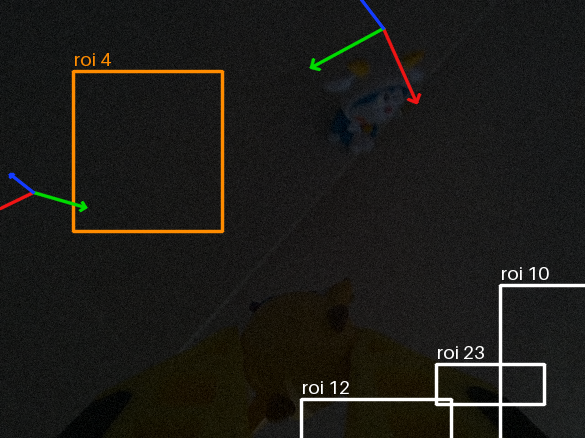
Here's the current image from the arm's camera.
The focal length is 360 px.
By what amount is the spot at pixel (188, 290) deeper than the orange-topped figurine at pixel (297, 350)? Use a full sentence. The range offset of the spot at pixel (188, 290) beyond the orange-topped figurine at pixel (297, 350) is 0.066 m.
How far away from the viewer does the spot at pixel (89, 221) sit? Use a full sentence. The spot at pixel (89, 221) lies at roughly 0.145 m from the camera.
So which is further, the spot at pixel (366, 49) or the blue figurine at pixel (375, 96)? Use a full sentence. Depth comparison of the spot at pixel (366, 49) and the blue figurine at pixel (375, 96): the farther is the spot at pixel (366, 49).
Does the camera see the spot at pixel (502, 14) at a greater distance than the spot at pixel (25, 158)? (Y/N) Y
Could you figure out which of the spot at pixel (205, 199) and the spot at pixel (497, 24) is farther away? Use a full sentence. In this photo, of the spot at pixel (205, 199) and the spot at pixel (497, 24), the more distant one is the spot at pixel (497, 24).
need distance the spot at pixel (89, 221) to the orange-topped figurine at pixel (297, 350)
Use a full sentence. The distance separating the spot at pixel (89, 221) and the orange-topped figurine at pixel (297, 350) is roughly 0.111 m.
